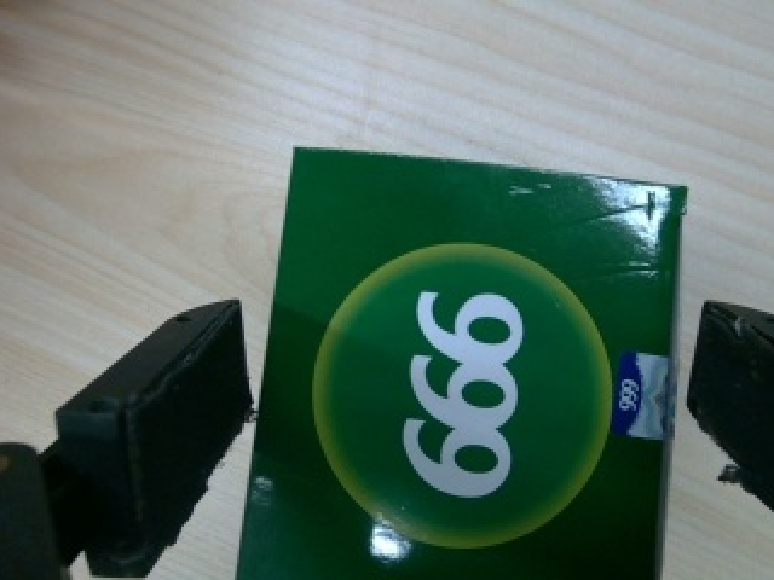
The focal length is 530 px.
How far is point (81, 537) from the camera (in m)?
0.061
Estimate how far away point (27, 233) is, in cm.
17.7
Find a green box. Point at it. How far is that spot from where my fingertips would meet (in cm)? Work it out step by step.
Where the fingertips would meet: at (461, 320), depth ≈ 11.2 cm
Green box: at (460, 453), depth ≈ 9.6 cm
Ahead = object depth - fingertip depth = 9.6 - 11.2 = -1.6 cm
Right of the fingertips ≈ -0.1 cm
Down from the fingertips ≈ 2.3 cm
Distance = √(ahead² + right² + down²) = √((-1.6)² + (-0.1)² + 2.3²) = 2.8 cm
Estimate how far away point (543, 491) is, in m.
0.094
